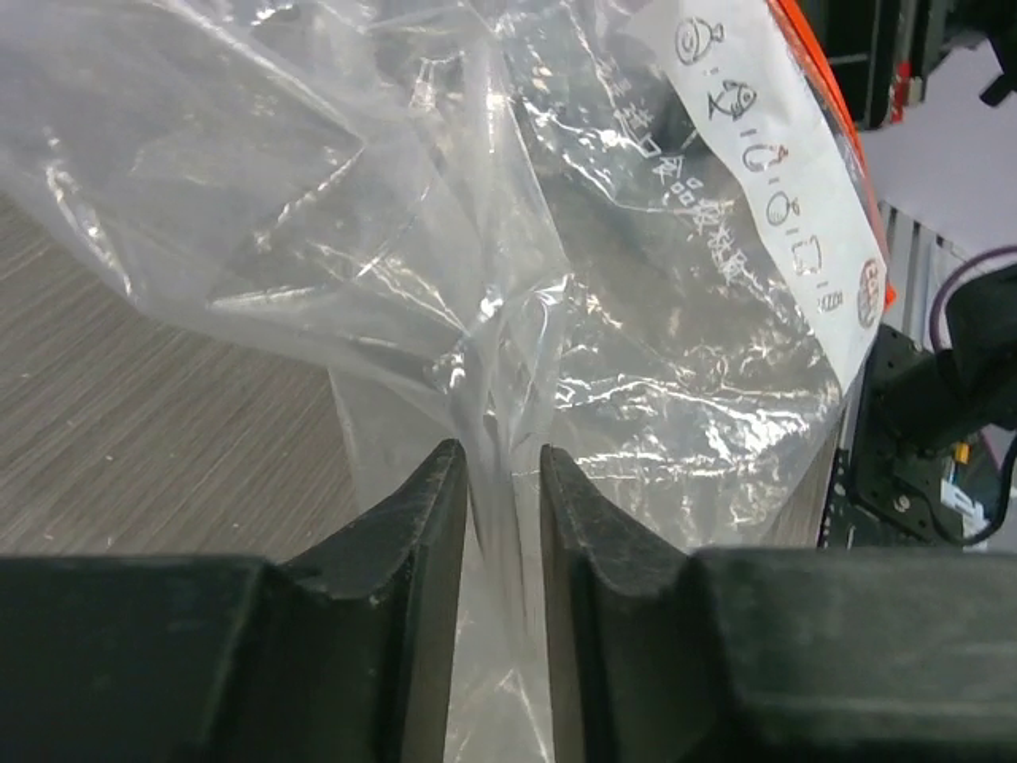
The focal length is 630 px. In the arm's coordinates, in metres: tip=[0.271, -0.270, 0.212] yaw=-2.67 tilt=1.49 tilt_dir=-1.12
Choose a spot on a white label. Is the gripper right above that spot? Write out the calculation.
White label: at (725, 56)
Going straight down, the gripper lands at: (393, 636)
Offset right in the image ~ 0.047 m
Offset up in the image ~ 0.101 m
Image right, in the arm's axes = (cos(yaw), sin(yaw)) = (cos(-2.67), sin(-2.67)) = (-0.891, -0.454)
Image up, in the arm's axes = (-sin(yaw), cos(yaw)) = (0.454, -0.891)
Move = offset right * image right + offset up * image up = 0.047 * (-0.891, -0.454) + 0.101 * (0.454, -0.891) = (0.004, -0.111) m
New position = tip + move = (0.271, -0.270) + (0.004, -0.111) = (0.275, -0.381) m
Length of the move = sqrt(0.004**2 + (-0.111)**2) = 0.111 m
Lined up (within 0.02 m)? 0.111 >= 0.02, so no
